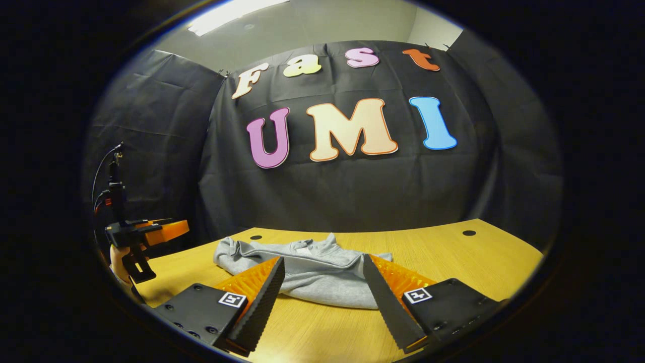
I'm trying to figure out if the grey garment near x=312, y=275 or point x=273, y=148 is closer to the camera. Which?
It's the grey garment near x=312, y=275.
What's the length of the vector from the grey garment near x=312, y=275 to point x=249, y=293?
~235 millimeters
Camera-to-point x=249, y=293 range?
Roughly 73 millimeters.
I'd like the distance from the camera to point x=330, y=173.
Roughly 656 millimeters from the viewpoint.
farther from camera: point x=404, y=106 or point x=238, y=218?
Point x=238, y=218, by depth.
If I'm looking through this camera, how far away is point x=309, y=108?
The depth is 660 millimeters.
From where this photo was taken, how far away is point x=281, y=159?
The depth is 718 millimeters.
